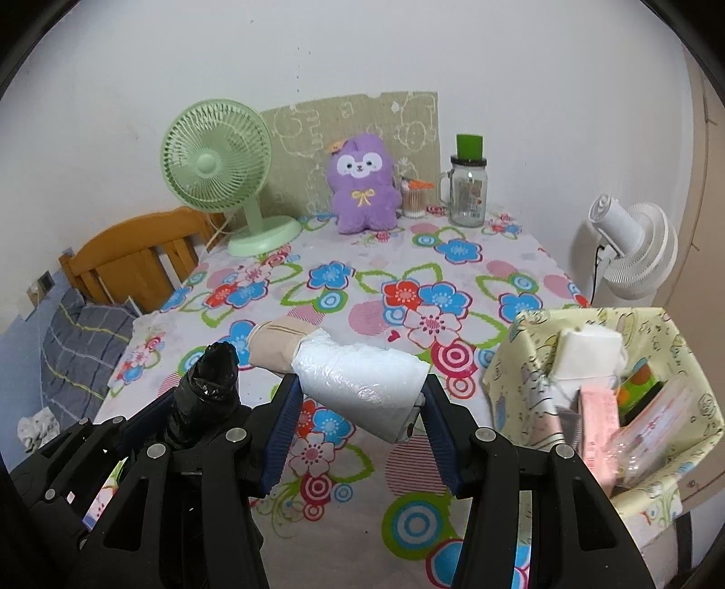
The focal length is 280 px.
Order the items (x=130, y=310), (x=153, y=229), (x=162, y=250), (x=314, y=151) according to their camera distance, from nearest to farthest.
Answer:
1. (x=314, y=151)
2. (x=153, y=229)
3. (x=162, y=250)
4. (x=130, y=310)

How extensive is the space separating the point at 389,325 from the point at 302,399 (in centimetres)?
22.4

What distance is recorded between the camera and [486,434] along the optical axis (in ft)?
0.244

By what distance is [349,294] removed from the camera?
0.388 m

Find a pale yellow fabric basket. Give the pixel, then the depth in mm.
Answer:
[521, 358], 159 mm

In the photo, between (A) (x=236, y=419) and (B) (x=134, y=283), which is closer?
(A) (x=236, y=419)

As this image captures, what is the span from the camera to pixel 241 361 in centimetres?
31.1

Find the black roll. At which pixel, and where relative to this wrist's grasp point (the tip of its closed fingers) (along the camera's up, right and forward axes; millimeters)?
[209, 385], offset (4, -66, -25)

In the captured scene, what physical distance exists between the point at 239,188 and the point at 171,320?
0.254 meters

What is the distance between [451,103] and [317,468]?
69.3 centimetres

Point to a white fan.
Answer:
(635, 249)

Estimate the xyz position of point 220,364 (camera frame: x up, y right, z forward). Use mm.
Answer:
(-24, -63, 113)

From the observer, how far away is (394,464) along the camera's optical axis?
0.203 metres

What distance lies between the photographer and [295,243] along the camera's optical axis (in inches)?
21.42

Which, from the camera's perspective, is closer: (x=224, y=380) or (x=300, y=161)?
(x=224, y=380)

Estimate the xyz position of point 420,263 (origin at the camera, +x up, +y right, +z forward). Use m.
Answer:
(0.074, 0.095, 0.430)

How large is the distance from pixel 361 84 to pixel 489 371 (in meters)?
0.602

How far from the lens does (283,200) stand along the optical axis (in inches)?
25.27

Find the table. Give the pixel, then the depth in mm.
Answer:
(453,254), 441 mm

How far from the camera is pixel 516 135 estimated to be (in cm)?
49.5

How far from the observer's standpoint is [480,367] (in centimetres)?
26.5

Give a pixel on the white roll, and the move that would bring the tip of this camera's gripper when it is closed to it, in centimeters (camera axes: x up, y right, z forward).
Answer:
(363, 376), offset (1.1, 0.0, -2.2)
